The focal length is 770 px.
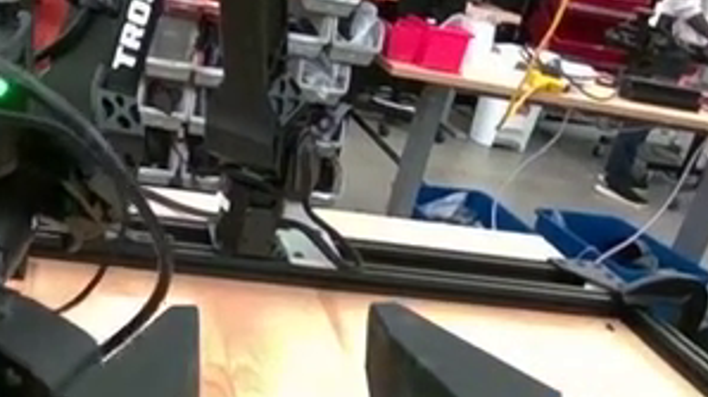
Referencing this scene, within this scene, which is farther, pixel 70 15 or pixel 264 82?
pixel 264 82

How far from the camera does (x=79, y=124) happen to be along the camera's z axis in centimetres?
33.3

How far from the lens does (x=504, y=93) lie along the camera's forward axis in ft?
7.75

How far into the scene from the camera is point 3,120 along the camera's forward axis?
1.030ft

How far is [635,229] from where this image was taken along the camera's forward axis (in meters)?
3.07

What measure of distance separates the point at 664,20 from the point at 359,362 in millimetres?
2873

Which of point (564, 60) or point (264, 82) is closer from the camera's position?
point (264, 82)

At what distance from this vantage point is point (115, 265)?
1.973ft

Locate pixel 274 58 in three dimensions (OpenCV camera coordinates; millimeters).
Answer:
(-61, -104, 571)

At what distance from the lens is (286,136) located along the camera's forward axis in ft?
2.02

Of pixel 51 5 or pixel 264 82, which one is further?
pixel 264 82

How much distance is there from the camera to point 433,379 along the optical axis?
0.08 metres

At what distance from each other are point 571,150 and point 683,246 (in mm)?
1332

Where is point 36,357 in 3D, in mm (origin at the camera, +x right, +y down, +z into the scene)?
(-126, 64, 289)

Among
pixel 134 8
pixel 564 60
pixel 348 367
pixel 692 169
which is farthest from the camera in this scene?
pixel 692 169

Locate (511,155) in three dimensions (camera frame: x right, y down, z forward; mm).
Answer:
(761, -214, 4066)

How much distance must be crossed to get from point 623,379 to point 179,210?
1.284 feet

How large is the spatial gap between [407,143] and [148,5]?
7.554ft

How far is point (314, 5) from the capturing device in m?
2.13

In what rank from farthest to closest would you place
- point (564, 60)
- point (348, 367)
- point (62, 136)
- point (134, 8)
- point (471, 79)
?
point (564, 60) > point (471, 79) > point (348, 367) > point (134, 8) > point (62, 136)

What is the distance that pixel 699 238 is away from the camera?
3172 millimetres

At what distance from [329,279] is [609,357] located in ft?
0.78

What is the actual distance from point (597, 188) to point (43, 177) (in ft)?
12.23
